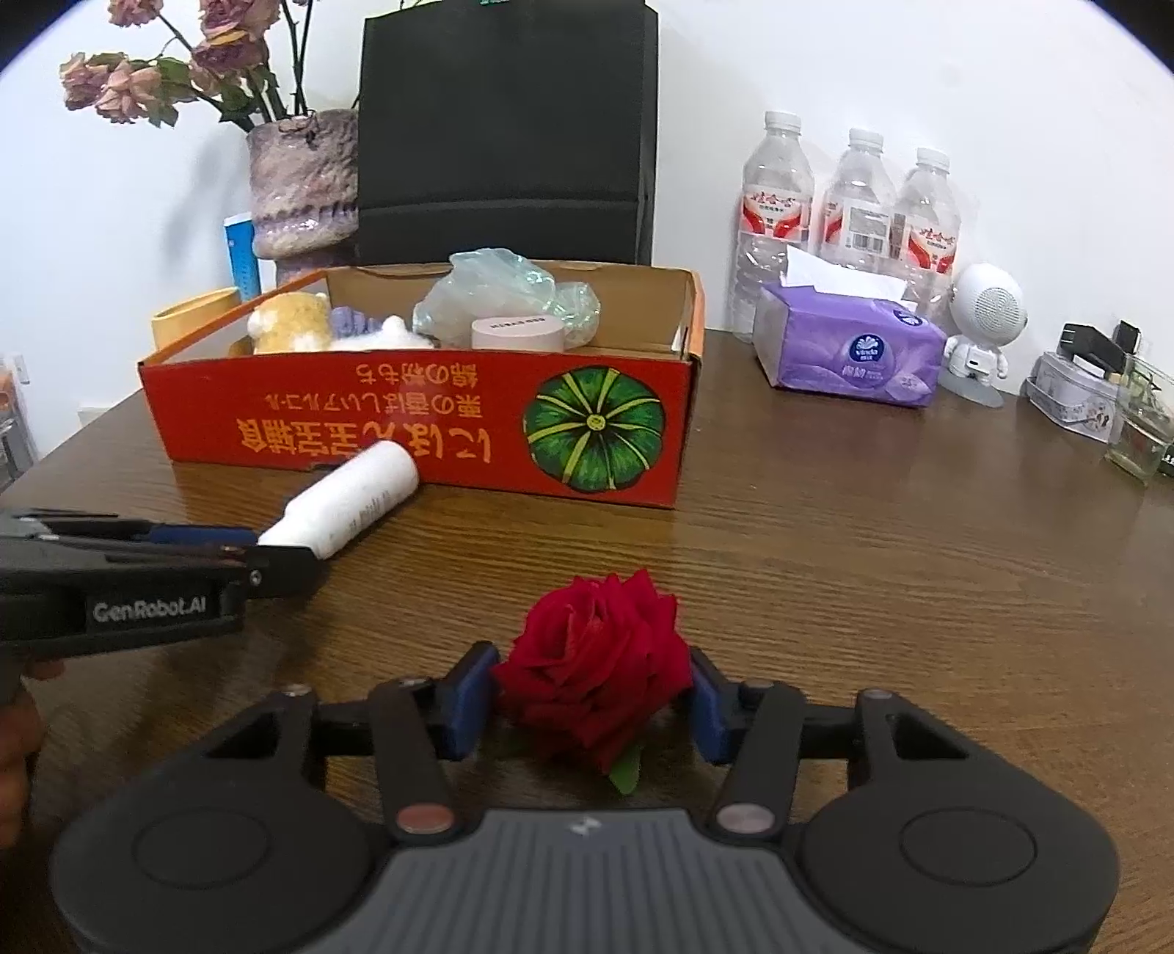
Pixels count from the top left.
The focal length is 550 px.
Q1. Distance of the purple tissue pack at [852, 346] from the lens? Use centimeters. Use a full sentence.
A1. The purple tissue pack at [852, 346] appears at a camera distance of 34.5 cm.

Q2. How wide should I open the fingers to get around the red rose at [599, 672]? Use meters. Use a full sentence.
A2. The physical width of the red rose at [599, 672] comes out to 0.047 m.

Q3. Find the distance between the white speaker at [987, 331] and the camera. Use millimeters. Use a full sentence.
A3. From the viewpoint of this photo, the white speaker at [987, 331] is 381 mm away.

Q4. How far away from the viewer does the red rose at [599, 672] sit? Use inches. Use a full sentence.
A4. From the viewpoint of this photo, the red rose at [599, 672] is 4.7 in away.

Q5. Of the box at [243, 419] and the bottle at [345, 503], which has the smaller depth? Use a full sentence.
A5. Of the box at [243, 419] and the bottle at [345, 503], the one in front from the camera's view is the bottle.

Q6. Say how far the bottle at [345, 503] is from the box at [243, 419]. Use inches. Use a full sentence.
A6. A straight line from the bottle at [345, 503] to the box at [243, 419] would be 4.4 in long.

